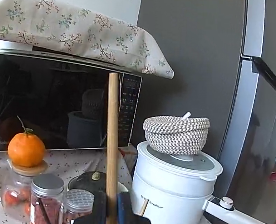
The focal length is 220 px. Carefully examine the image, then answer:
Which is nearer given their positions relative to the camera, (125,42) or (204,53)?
(125,42)

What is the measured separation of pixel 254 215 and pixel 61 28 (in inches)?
60.44

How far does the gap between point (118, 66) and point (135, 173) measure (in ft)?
1.030

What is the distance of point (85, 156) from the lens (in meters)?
0.681

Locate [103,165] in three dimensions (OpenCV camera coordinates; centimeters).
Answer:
(-11.6, 18.3, 73.2)

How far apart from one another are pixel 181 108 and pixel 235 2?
45.1 cm

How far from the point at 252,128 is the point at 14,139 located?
2.247 feet

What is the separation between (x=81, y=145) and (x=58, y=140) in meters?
0.077

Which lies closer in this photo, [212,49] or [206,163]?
[206,163]

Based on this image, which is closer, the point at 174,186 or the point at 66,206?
the point at 66,206

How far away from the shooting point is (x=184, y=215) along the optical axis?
0.481 m

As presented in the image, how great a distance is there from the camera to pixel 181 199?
469 mm

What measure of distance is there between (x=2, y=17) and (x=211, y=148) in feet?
2.295

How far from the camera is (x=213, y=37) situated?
720mm

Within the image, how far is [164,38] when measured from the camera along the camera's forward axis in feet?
2.909

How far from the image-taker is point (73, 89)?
562 millimetres

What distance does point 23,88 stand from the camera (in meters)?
0.471

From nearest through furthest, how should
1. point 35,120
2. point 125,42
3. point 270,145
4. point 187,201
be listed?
point 187,201 < point 35,120 < point 125,42 < point 270,145

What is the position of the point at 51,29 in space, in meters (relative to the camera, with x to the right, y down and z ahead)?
(-0.196, -0.201, 0.467)

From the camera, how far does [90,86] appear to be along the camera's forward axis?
0.593m

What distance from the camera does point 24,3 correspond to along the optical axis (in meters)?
0.408

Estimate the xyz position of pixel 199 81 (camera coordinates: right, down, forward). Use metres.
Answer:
(0.219, -0.111, 0.755)

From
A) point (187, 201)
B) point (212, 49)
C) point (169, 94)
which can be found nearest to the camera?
point (187, 201)
